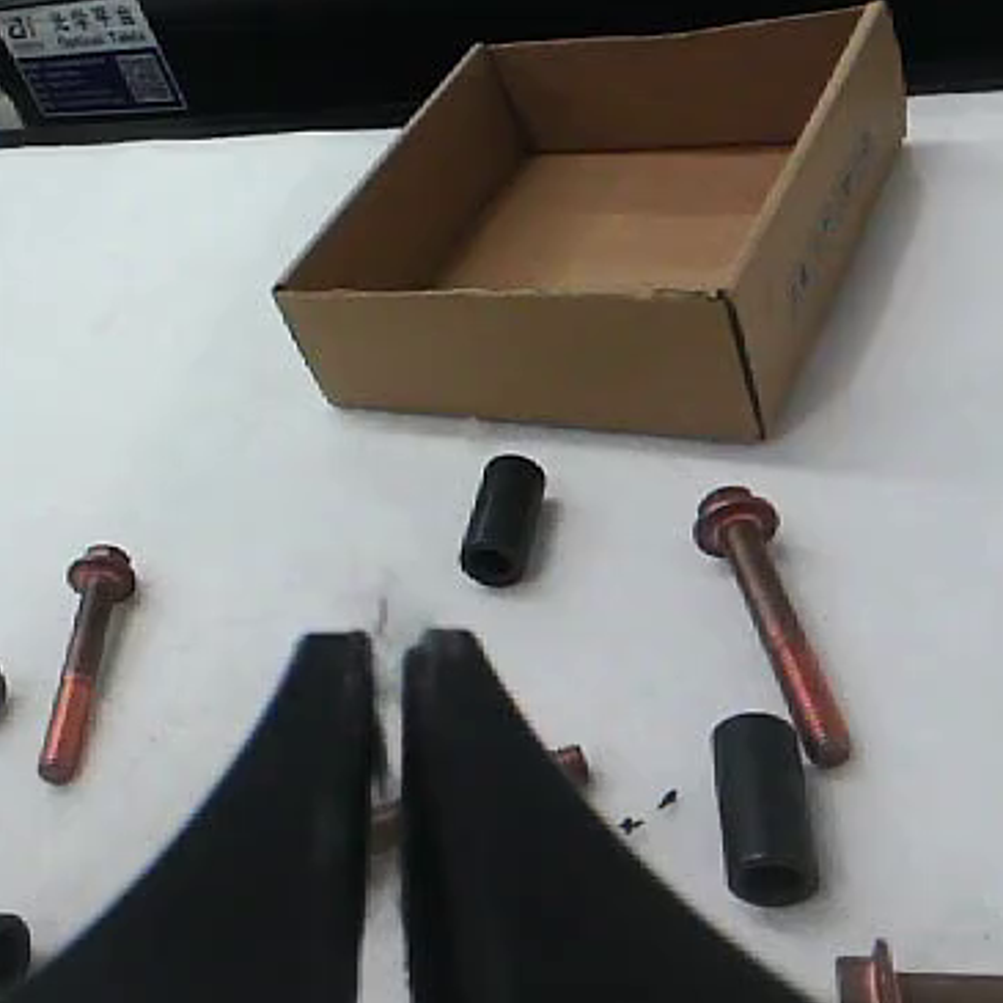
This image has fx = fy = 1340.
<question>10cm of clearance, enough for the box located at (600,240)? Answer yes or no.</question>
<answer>no</answer>
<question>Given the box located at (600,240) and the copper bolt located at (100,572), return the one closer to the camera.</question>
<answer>copper bolt</answer>
